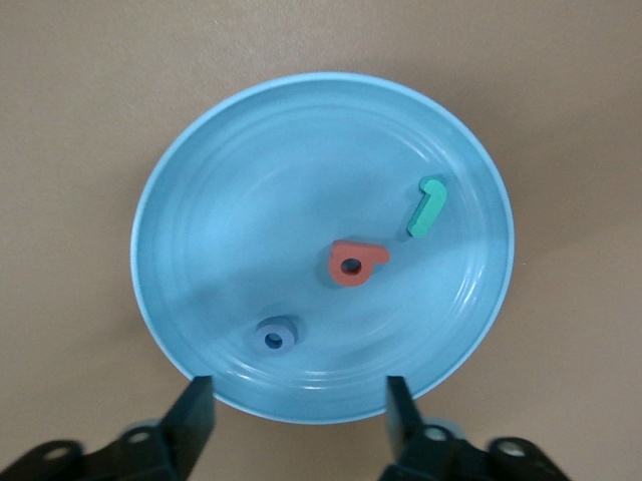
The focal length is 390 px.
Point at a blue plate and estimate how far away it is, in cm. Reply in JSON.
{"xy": [308, 160], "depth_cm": 19.9}
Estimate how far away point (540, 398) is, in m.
0.280
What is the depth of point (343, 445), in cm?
27.8
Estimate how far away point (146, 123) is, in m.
0.192
